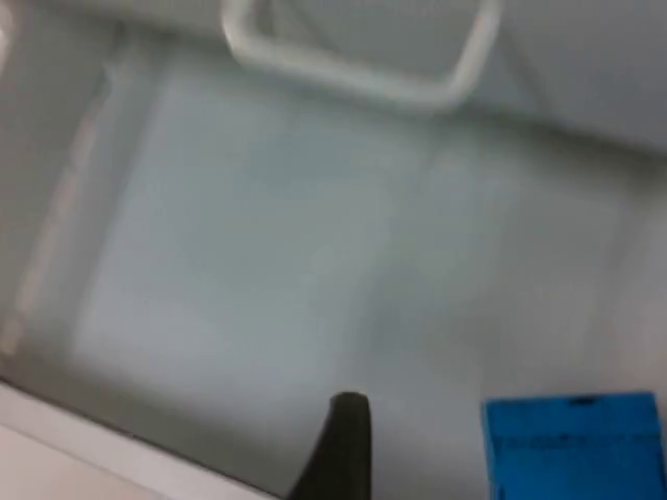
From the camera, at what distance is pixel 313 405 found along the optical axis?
27.7 centimetres

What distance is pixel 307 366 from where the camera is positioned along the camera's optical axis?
28.2 centimetres

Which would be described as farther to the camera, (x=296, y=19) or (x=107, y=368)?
(x=107, y=368)

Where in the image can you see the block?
(572, 448)

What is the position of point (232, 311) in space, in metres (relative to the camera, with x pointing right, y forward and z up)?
(-0.046, 0.296, -0.020)

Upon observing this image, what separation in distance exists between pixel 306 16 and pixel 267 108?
0.127 metres

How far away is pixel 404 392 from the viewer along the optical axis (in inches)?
10.70

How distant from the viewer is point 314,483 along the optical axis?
8.6 centimetres

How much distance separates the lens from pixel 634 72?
0.164 meters

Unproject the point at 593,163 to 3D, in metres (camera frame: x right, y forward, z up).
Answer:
(0.112, 0.274, 0.045)

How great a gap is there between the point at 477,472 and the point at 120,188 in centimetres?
21.8

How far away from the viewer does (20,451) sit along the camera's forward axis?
293 mm

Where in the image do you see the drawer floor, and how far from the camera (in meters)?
(261, 261), 0.301 meters

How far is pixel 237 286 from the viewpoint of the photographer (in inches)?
11.78

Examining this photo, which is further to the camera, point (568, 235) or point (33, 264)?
point (33, 264)

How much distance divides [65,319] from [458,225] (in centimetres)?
19.2

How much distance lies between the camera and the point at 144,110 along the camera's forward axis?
0.310m

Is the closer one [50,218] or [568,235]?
[568,235]
